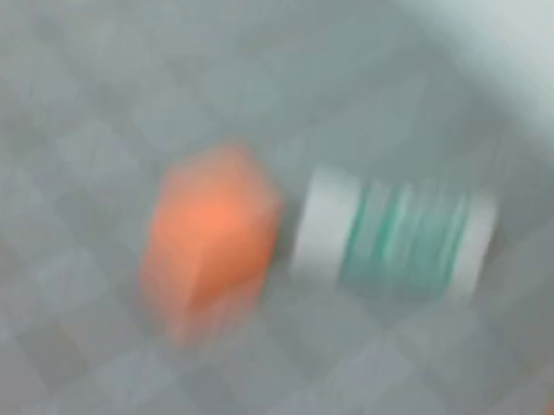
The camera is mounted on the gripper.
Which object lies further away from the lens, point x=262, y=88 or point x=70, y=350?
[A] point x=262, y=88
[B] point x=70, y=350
A
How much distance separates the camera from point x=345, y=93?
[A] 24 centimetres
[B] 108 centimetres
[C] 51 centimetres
C
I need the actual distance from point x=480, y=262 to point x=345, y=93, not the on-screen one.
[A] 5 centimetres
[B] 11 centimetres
B
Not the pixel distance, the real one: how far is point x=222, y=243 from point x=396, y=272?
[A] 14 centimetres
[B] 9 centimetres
B
